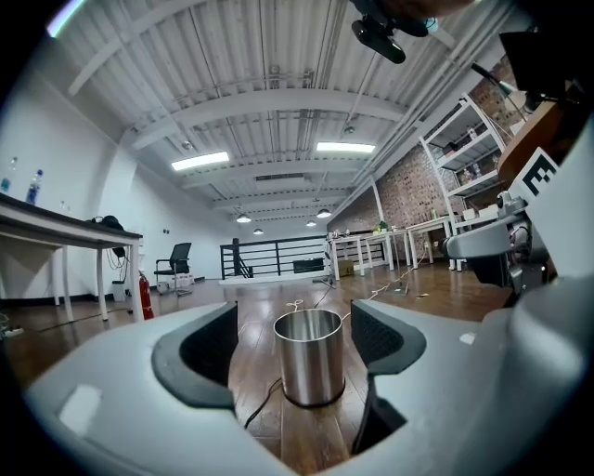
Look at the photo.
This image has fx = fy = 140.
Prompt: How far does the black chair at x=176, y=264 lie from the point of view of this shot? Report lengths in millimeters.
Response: 1978

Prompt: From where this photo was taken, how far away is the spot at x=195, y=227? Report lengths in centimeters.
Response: 392.2

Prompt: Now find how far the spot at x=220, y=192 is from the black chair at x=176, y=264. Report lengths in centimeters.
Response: 332.6

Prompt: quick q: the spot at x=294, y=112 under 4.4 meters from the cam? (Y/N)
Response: Y

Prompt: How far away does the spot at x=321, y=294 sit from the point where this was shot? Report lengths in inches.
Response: 67.6

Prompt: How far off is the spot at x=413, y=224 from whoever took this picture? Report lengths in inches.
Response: 102.1

